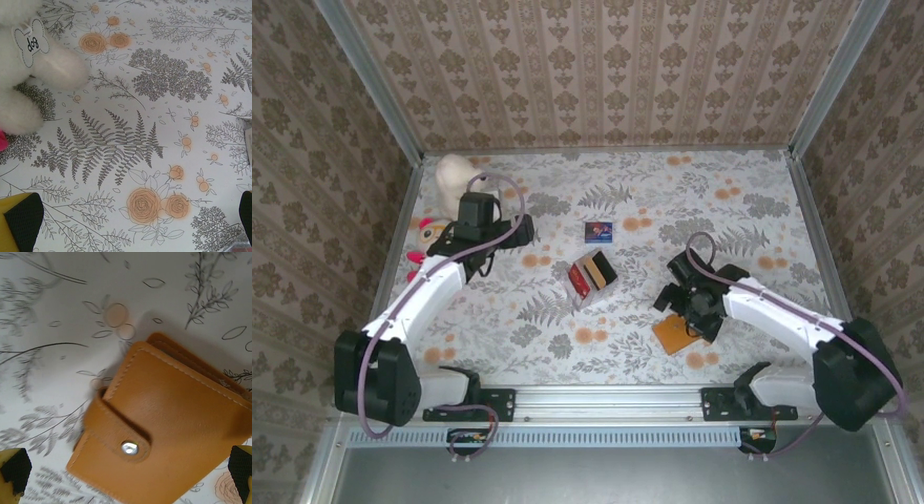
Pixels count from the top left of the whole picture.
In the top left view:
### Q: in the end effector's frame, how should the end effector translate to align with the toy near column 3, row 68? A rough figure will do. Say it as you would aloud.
left by twelve centimetres / up by four centimetres

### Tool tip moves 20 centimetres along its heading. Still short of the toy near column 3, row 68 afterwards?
no

